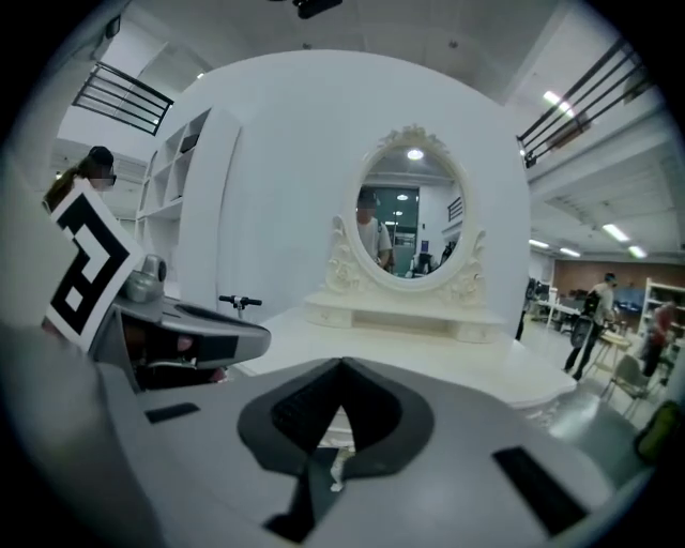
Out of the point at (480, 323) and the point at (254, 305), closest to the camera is the point at (480, 323).
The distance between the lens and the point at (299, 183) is 0.677 metres.
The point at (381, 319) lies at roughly 0.605 metres from the camera.
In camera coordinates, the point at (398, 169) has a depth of 0.590 metres.
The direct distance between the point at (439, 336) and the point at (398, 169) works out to 0.682 metres.
